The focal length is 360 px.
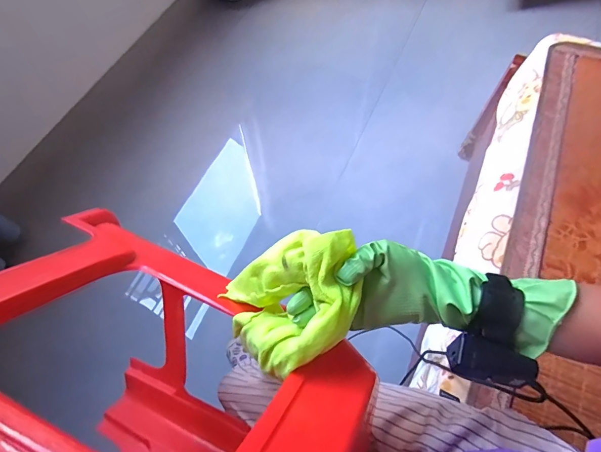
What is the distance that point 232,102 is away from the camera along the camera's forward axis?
91.38 inches

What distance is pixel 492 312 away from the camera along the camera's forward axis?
0.332 m

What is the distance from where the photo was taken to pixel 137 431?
595 millimetres

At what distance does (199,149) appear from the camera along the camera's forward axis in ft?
7.848

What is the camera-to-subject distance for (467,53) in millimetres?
1679

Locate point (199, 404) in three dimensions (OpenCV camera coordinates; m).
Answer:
(-0.164, 0.289, 0.586)

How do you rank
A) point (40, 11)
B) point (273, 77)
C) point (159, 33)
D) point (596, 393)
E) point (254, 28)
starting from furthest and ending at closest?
point (273, 77) → point (254, 28) → point (159, 33) → point (40, 11) → point (596, 393)

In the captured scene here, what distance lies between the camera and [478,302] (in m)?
0.335

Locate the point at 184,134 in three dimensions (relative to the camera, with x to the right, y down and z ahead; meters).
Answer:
(-0.735, -0.584, 2.299)

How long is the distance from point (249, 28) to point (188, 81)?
45.8cm

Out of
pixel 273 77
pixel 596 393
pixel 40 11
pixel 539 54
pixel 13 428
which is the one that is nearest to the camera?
pixel 13 428

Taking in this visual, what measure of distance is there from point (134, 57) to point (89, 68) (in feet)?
0.934

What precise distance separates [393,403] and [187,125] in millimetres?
2194

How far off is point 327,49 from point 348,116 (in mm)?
425

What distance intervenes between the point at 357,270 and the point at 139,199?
2138mm

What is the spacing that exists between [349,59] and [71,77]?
1441mm

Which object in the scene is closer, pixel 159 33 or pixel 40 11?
pixel 40 11

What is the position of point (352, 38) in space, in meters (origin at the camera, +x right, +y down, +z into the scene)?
(0.298, -1.067, 2.057)

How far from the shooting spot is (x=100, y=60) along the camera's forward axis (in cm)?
170.3

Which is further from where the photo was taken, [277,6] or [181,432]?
[277,6]

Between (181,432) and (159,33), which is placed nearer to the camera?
(181,432)

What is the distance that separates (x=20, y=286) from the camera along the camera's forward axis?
0.350m

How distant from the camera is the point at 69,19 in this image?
5.108 feet
